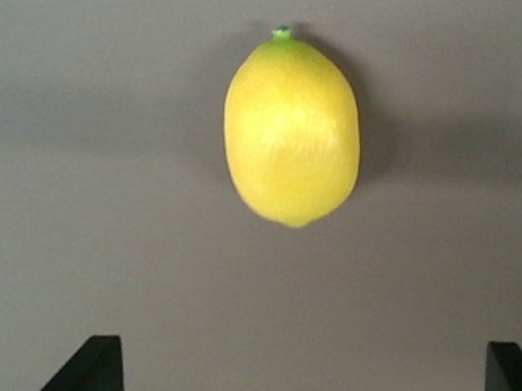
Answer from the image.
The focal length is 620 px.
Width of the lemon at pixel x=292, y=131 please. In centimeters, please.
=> 5.8 centimeters
